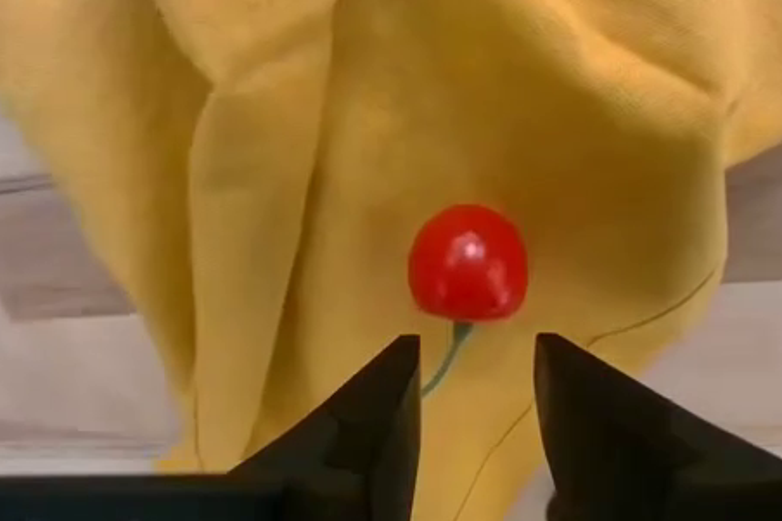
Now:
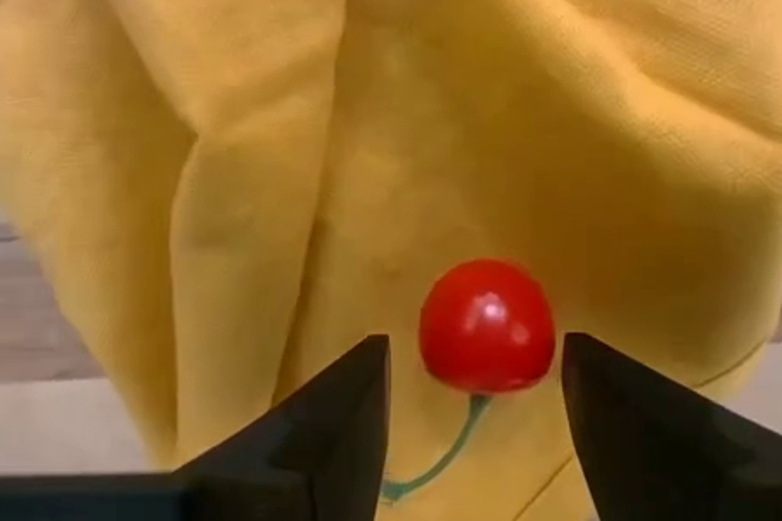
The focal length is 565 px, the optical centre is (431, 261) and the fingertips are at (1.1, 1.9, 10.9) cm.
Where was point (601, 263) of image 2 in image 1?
[568, 205]
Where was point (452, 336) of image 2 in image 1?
[437, 271]
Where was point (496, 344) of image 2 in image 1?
[476, 278]
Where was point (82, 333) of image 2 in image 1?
[111, 266]
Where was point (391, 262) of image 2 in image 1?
[383, 202]
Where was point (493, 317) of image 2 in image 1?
[473, 256]
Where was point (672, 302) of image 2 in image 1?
[629, 239]
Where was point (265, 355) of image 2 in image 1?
[273, 286]
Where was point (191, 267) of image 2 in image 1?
[207, 210]
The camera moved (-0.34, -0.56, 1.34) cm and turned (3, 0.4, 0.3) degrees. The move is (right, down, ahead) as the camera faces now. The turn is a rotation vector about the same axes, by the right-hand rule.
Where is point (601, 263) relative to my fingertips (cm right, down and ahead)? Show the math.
In image 1: (568, 205)
Lens distortion: small
With the camera's turn undone = (568, 205) rotated by (-3, -0.4, -0.3) degrees = (563, 234)
Disparity in x = 563 − 601 = -38 px
Pixels from centre = 563 − 431 = 132 px
Depth = (focal length × move right − pixels from centre × move ahead) / disparity = (565 × (-0.34) − 132 × 1.34) / (-38) = (-192.1 − 176.88) / (-38) = -368.98 / (-38) = 9.7 cm
Right of the camera = (x − centre x) × depth / focal length = (601 − 431) × 9.7 / 565 = 2.9 cm
Down from the camera = (y − centre y) × depth / focal length = (263 − 261) × 9.7 / 565 = 0.0 cm
From the fingertips = (right, down, depth) − fingertips = (2.9, 0.0, 9.7) − (1.1, 1.9, 10.9) = (1.8, -1.9, -1.2) cm
Between the fingers? no
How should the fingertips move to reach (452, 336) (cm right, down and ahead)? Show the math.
In image 1: (437, 271)
Lens distortion: small
With the camera's turn undone = (437, 271) rotated by (-3, -0.4, -0.3) degrees = (433, 301)
Disparity in y = 301 − 336 = -35 px
Pixels from centre = 301 − 261 = 40 px
Depth = (focal length × move down − pixels from centre × move ahead) / disparity = (565 × (-0.56) − 40 × 1.34) / (-35) = (-316.4 − 53.6) / (-35) = -370 / (-35) = 10.6 cm
Right of the camera = (x − centre x) × depth / focal length = (452 − 431) × 10.6 / 565 = 0.4 cm
Down from the camera = (y − centre y) × depth / focal length = (336 − 261) × 10.6 / 565 = 1.4 cm
From the fingertips = (right, down, depth) − fingertips = (0.4, 1.4, 10.6) − (1.1, 1.9, 10.9) = (-0.7, -0.5, -0.3) cm
Between the fingers? yes
